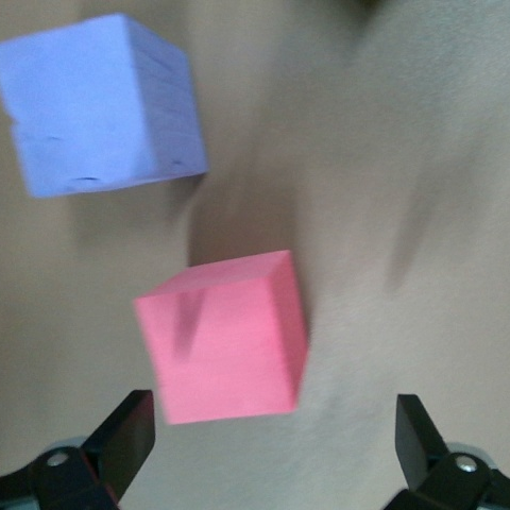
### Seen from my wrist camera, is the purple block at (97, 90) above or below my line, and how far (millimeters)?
Approximately 128 mm up.

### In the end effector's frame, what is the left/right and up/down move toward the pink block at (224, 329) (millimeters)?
It needs 22 mm to the left and 32 mm up.

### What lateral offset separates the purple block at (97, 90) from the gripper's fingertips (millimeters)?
For the purple block at (97, 90): 70 mm to the left.

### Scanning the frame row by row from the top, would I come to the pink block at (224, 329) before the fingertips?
Yes.

